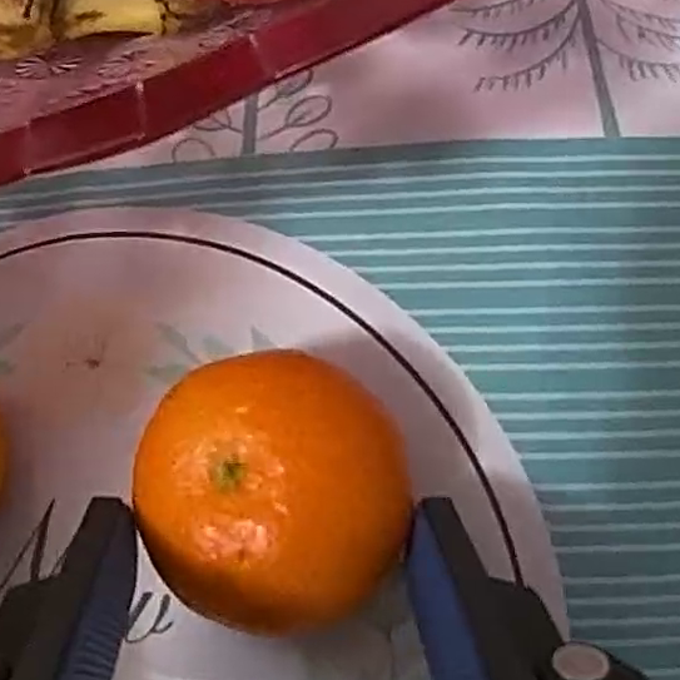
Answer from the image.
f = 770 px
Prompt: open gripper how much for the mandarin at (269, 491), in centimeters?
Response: 4.2

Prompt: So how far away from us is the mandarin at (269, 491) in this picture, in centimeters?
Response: 10.6

